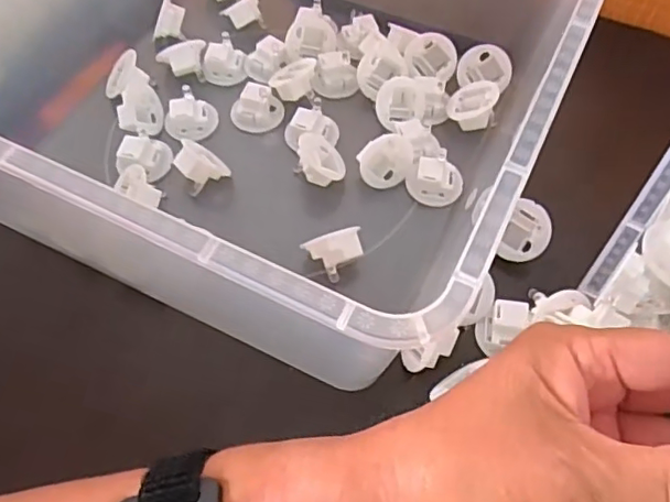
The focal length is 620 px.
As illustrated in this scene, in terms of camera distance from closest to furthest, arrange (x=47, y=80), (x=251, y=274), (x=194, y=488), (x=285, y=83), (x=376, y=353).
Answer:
1. (x=251, y=274)
2. (x=194, y=488)
3. (x=376, y=353)
4. (x=285, y=83)
5. (x=47, y=80)

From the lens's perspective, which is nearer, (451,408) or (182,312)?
(451,408)

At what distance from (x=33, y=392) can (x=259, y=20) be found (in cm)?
27.8

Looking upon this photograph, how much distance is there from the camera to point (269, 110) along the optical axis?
0.392 metres

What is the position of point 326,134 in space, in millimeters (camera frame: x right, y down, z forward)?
(-5, -71, 379)

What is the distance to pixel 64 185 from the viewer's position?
0.628 feet

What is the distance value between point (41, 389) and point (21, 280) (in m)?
0.062

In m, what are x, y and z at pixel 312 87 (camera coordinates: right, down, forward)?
(-0.014, -0.105, 0.399)

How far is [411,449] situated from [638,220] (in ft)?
0.467

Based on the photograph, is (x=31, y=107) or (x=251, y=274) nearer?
(x=251, y=274)

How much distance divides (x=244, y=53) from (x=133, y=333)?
202mm

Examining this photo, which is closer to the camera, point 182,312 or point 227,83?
point 182,312

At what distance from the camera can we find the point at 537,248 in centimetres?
33.1

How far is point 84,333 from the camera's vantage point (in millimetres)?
325

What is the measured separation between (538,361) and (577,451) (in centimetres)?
3.1

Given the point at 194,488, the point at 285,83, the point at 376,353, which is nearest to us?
the point at 194,488

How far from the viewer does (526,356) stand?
0.204 m

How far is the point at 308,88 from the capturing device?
0.393 meters

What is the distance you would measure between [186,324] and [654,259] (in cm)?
22.7

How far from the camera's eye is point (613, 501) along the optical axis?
0.572ft

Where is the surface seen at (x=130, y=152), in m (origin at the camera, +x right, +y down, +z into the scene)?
(-0.118, -0.057, 0.358)

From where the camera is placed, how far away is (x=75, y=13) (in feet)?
1.436

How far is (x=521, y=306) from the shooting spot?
0.991 feet
